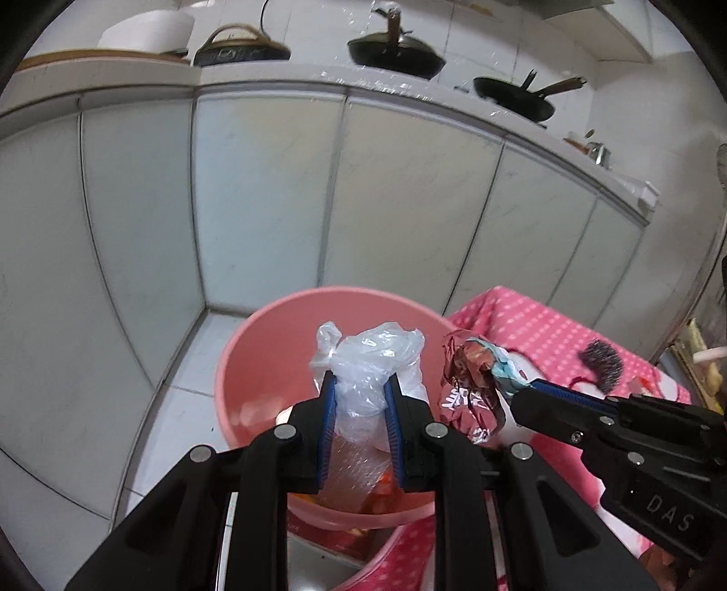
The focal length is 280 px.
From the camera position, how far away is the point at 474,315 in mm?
370

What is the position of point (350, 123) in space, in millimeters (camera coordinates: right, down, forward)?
(-25, -416, 530)

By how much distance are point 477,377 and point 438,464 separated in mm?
68

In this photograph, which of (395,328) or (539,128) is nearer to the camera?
(395,328)

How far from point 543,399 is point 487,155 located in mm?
668

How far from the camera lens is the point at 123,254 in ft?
1.26

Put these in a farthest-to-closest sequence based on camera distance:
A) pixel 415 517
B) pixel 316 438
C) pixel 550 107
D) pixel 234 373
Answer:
pixel 550 107, pixel 234 373, pixel 415 517, pixel 316 438

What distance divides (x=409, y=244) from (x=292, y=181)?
13.49 inches

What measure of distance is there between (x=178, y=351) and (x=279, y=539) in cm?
80.5

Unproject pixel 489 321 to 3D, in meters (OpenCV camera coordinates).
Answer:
(0.159, 0.016, 0.323)

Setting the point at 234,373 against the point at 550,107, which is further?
the point at 550,107

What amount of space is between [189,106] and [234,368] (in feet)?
2.17

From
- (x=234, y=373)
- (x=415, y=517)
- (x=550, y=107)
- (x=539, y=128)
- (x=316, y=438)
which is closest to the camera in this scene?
(x=316, y=438)

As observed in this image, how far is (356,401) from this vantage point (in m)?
0.12

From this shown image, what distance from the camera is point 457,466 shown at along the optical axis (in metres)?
0.06

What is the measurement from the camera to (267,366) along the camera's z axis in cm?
25.7

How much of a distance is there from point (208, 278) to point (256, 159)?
1.317 ft

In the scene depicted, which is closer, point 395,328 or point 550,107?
point 395,328

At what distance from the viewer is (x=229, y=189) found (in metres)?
0.61

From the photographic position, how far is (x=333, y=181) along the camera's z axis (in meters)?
0.62

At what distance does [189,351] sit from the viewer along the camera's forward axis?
28.30 inches

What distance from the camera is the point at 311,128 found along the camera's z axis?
53.4 centimetres

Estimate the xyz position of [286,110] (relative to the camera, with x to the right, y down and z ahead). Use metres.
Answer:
(-0.169, -0.450, 0.502)
